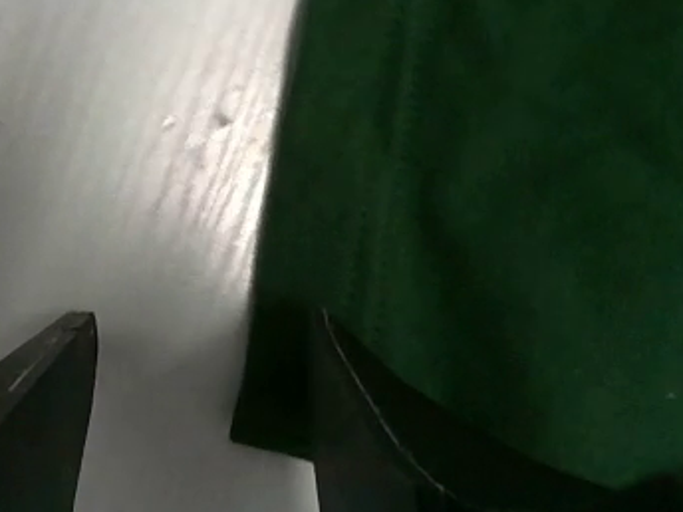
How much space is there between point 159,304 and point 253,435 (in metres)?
0.032

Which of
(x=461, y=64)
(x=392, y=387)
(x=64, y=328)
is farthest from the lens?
(x=461, y=64)

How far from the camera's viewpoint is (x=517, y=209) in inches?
6.18

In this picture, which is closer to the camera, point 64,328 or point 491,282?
point 64,328

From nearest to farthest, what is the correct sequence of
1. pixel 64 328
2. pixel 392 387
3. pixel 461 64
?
pixel 392 387 → pixel 64 328 → pixel 461 64

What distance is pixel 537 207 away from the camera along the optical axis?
0.158 meters

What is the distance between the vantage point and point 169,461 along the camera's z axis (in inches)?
6.00

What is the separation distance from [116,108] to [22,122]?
18 millimetres

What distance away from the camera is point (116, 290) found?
0.481 feet

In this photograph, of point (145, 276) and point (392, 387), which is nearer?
point (392, 387)

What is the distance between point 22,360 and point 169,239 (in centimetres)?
4.5

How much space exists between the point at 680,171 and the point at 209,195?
0.301ft

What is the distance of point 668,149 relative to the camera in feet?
0.525

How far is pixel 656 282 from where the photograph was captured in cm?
16.1

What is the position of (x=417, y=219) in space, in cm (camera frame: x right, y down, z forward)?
(1.4, -0.7, 15.5)

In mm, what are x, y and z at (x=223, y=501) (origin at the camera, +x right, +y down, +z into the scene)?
(-24, 50, 157)

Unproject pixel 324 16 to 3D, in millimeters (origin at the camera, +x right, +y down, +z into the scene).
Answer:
(-3, -47, 152)

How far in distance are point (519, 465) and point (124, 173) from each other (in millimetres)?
94

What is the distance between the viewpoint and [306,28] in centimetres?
15.2

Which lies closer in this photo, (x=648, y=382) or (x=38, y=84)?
(x=38, y=84)

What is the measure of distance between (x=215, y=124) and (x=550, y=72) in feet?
0.218

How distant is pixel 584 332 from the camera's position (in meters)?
0.159

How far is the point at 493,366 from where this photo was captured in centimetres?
15.7
